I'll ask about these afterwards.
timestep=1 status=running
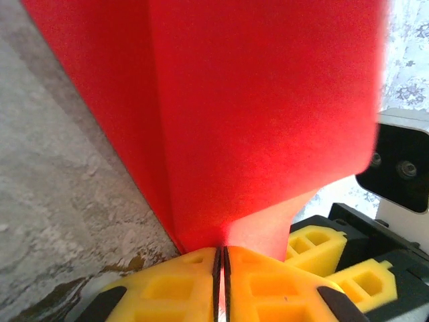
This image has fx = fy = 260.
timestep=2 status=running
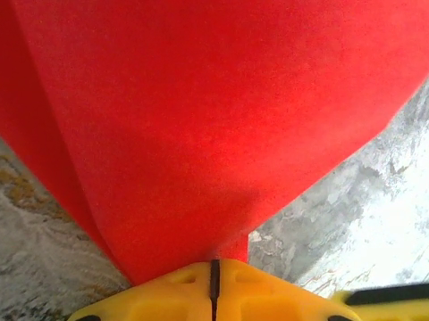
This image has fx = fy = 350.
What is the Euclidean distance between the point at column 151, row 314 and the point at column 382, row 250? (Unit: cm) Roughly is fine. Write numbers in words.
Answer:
twenty-two centimetres
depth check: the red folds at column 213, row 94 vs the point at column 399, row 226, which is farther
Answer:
the point at column 399, row 226
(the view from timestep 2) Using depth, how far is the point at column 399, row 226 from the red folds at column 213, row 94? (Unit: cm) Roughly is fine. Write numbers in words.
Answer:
twenty-four centimetres
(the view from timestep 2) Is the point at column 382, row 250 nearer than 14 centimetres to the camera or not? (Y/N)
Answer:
N
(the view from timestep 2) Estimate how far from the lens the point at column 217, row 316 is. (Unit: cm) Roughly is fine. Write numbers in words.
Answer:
six centimetres
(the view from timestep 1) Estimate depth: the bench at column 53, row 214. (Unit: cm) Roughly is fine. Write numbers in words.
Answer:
five centimetres
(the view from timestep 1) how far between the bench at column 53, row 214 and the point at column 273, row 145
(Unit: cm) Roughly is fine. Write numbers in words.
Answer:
six centimetres
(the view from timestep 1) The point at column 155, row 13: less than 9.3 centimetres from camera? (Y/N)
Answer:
Y
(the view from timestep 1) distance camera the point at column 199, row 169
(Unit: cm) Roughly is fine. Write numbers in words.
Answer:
seven centimetres
